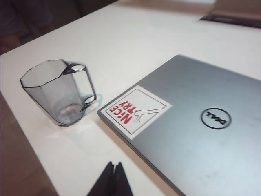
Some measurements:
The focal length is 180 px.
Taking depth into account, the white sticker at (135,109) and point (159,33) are 34 cm apart.
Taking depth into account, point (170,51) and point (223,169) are 33 cm apart.
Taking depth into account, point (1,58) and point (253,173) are 81 cm apart.
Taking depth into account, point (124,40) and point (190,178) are 47 cm apart.
